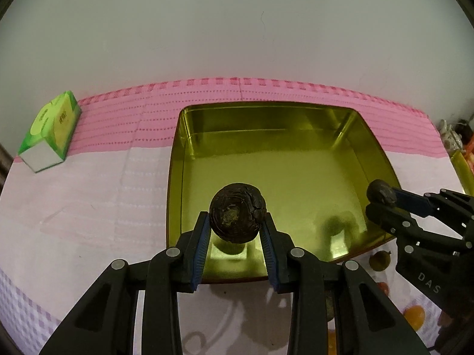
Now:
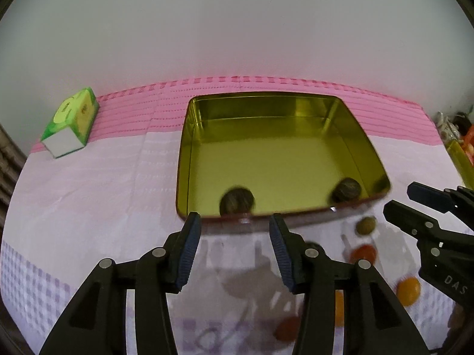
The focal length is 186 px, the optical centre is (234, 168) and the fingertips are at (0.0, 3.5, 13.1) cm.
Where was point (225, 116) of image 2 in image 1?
[222, 128]
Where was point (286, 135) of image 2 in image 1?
[292, 149]
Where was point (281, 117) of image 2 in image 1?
[288, 130]
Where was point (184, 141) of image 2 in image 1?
[175, 157]
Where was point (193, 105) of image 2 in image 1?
[185, 116]
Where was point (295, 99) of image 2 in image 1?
[305, 110]
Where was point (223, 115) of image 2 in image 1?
[220, 127]
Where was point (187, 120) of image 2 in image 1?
[178, 133]
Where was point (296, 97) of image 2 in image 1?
[305, 108]
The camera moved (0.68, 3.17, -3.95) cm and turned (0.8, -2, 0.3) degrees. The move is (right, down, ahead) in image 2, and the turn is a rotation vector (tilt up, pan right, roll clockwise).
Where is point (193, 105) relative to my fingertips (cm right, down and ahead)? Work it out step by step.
Same point in image 1: (185, 116)
Lens distortion: too large to triangulate
Depth ~ 24.5 cm
Right of the camera ~ -5.8 cm
Down from the camera ~ -8.9 cm
From the fingertips = (right, down, depth) - fingertips = (-5.8, -8.9, 24.5) - (0.0, 3.5, 13.1) = (-5.8, -12.4, 11.4) cm
Between the fingers? no
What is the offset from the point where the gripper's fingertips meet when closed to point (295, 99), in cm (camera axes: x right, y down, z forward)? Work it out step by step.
Same point in image 1: (305, 110)
Lens distortion: small
With the camera's turn undone = (305, 110) rotated by (-0.8, 2, -0.3) degrees = (312, 112)
Parallax in x = 312 - 295 = 17 px
Pixels from centre = 312 - 234 = 78 px
Depth = (focal length * move right - pixels from centre * move ahead) / parallax = (186 * 0.68 - 78 * (-3.95)) / 17 = (126.48 - (-308.1)) / 17 = 434.58 / 17 = 25.6 cm
Right of the camera ~ 9.1 cm
Down from the camera ~ -10.5 cm
From the fingertips = (right, down, depth) - fingertips = (9.1, -10.5, 25.6) - (0.0, 3.5, 13.1) = (9.1, -14.0, 12.5) cm
Between the fingers? no
